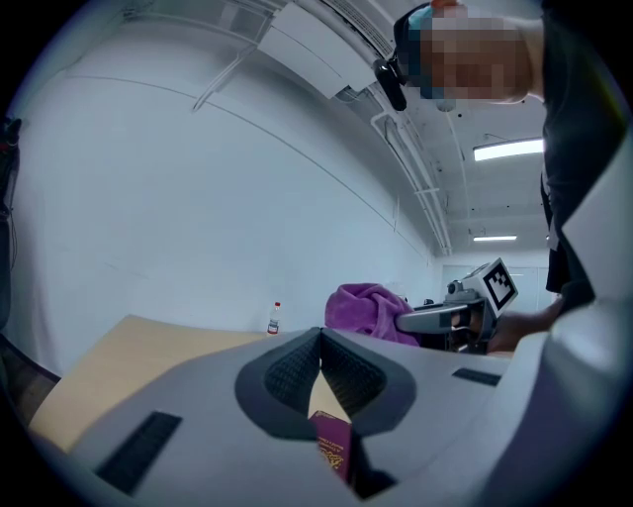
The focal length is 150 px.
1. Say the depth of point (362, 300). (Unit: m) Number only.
0.201
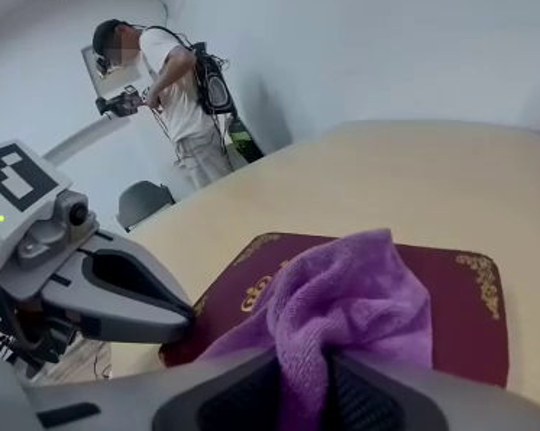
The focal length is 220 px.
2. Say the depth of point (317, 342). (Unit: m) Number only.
0.088
